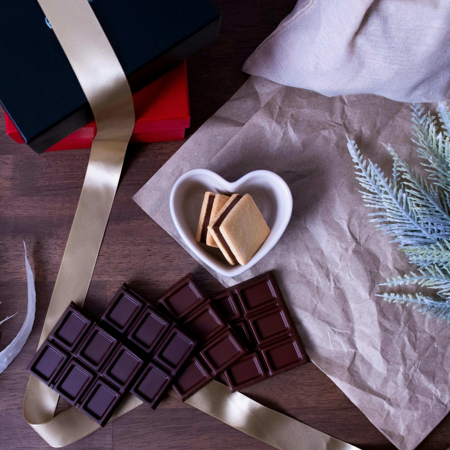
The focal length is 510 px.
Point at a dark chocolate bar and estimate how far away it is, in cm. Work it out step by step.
Pixel: (113, 355)
Endpoints: (31, 372), (191, 339)
Apparent size = sqrt((191 - 31)^2 + (372 - 339)^2) = 163 px
True size: about 11.5 cm
Distance from the camera = focal length * true size / apparent size = 510 * 11.5 / 163 = 36.0 cm
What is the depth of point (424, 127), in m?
0.334
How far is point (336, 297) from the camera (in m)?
0.359
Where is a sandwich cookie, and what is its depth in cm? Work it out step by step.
Pixel: (239, 229)
Endpoints: (238, 262), (239, 195)
Apparent size = sqrt((239 - 238)^2 + (262 - 195)^2) = 67 px
True size: about 4.2 cm
Distance from the camera = focal length * true size / apparent size = 510 * 4.2 / 67 = 32.0 cm
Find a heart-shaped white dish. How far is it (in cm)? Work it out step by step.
Pixel: (248, 184)
Endpoints: (170, 213), (291, 208)
Apparent size = sqrt((291 - 170)^2 + (213 - 208)^2) = 121 px
True size: about 8.0 cm
Distance from the camera = focal length * true size / apparent size = 510 * 8.0 / 121 = 33.7 cm
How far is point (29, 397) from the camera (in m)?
0.362
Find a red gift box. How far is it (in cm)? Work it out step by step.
Pixel: (149, 114)
Endpoints: (16, 141), (188, 101)
Apparent size = sqrt((188 - 16)^2 + (141 - 101)^2) = 177 px
True size: about 11.2 cm
Distance from the camera = focal length * true size / apparent size = 510 * 11.2 / 177 = 32.3 cm
